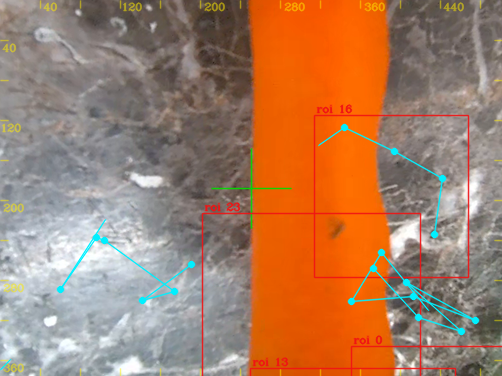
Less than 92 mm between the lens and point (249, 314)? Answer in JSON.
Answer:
{"result": false}
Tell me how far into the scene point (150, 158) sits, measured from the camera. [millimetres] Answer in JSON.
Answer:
{"result_mm": 123}
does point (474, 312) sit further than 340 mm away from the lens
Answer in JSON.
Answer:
{"result": false}
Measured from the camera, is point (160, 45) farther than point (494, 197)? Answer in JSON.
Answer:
{"result": false}
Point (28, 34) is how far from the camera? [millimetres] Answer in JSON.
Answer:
{"result_mm": 111}
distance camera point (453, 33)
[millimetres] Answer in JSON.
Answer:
{"result_mm": 116}
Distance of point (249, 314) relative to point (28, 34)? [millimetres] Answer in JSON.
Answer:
{"result_mm": 96}
